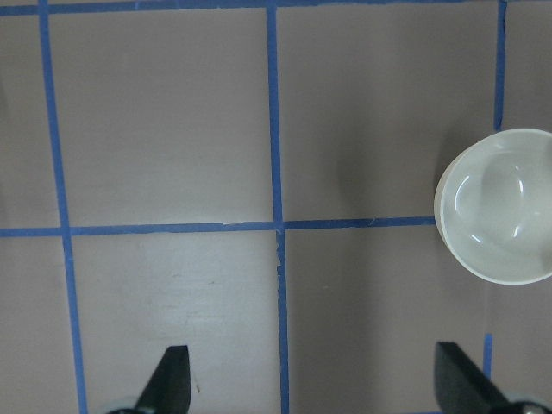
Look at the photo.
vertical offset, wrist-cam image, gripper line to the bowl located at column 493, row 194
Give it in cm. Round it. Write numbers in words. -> up by four centimetres
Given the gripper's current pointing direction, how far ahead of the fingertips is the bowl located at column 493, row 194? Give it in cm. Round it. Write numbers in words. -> twenty-nine centimetres
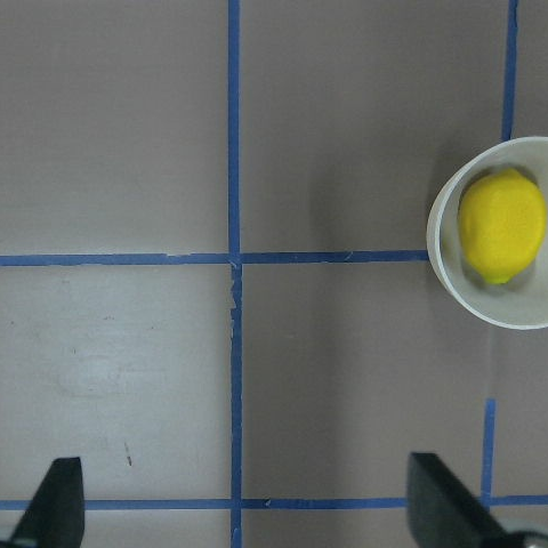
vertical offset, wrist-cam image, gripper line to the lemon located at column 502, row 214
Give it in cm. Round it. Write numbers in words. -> up by eight centimetres
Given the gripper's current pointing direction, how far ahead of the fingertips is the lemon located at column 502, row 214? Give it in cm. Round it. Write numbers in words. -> twenty-eight centimetres
